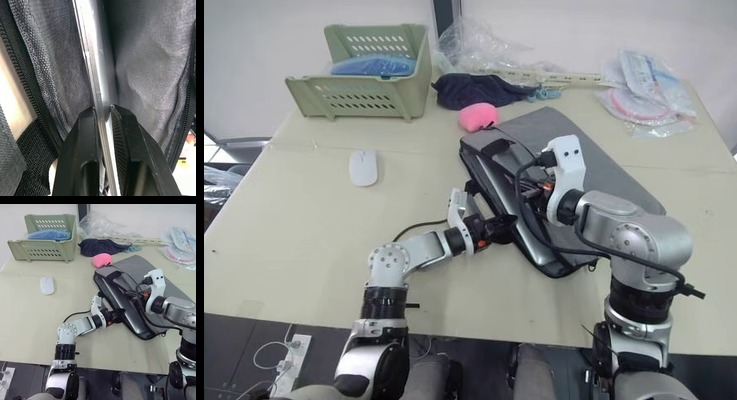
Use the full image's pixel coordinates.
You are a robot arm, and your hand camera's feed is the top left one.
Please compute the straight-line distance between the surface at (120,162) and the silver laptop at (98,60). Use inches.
1.9 in.

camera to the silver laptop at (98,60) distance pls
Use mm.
80 mm.

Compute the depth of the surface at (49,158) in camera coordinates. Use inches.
3.9 in.

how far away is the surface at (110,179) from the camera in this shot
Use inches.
4.6 in.

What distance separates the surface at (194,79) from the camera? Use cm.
8.1 cm.

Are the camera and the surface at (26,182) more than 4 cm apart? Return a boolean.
True

